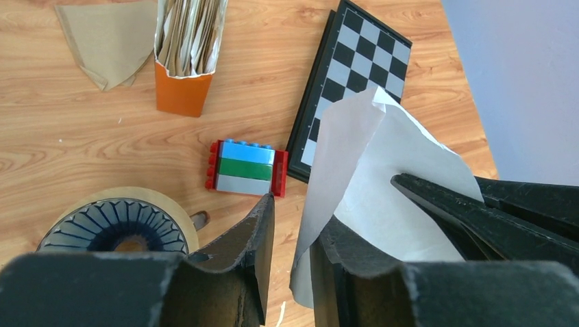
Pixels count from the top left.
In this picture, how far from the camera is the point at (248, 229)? about 98 mm
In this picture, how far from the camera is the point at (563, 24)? about 527 mm
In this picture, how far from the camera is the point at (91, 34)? about 370 mm
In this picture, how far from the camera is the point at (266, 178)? about 370 mm
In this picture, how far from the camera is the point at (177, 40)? about 293 mm
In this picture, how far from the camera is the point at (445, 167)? about 121 mm
